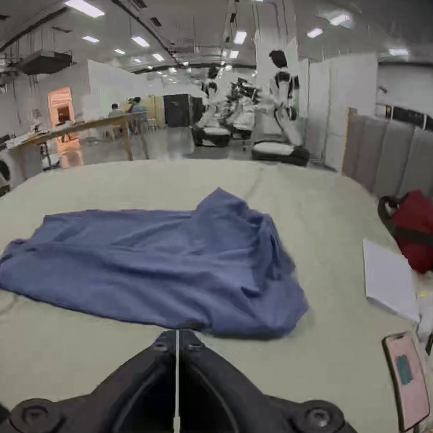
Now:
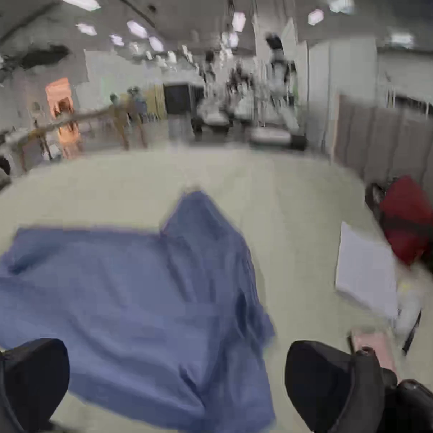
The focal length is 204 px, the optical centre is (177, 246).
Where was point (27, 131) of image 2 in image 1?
[29, 136]
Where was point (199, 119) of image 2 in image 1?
[200, 130]
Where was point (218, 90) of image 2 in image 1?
[219, 103]
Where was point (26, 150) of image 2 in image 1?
[26, 157]
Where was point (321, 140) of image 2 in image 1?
[321, 152]
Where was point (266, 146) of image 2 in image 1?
[268, 157]
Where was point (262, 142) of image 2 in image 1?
[264, 154]
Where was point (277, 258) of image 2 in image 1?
[312, 269]
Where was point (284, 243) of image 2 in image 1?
[315, 255]
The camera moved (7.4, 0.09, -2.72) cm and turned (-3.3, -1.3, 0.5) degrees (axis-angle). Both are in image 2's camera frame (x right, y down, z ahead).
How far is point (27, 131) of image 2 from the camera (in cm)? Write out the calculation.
In image 1: (29, 136)
Lens distortion: too large to triangulate
Estimated depth ≈ 195.9 cm
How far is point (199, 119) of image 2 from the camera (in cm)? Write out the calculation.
In image 1: (200, 130)
Lens distortion: too large to triangulate
Estimated depth ≈ 320.0 cm
